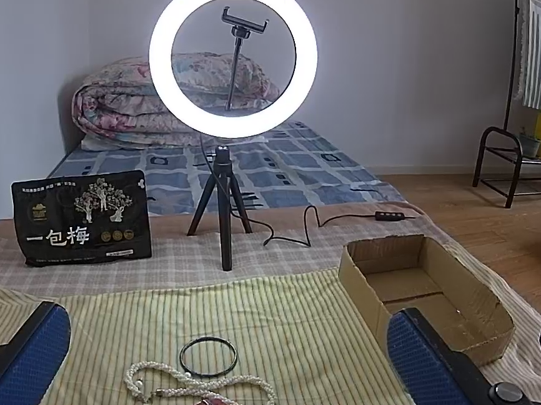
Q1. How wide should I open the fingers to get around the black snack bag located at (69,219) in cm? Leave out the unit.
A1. 14.8

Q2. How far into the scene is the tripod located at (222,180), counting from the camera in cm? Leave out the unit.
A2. 65.0

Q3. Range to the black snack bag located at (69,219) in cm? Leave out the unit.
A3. 61.3

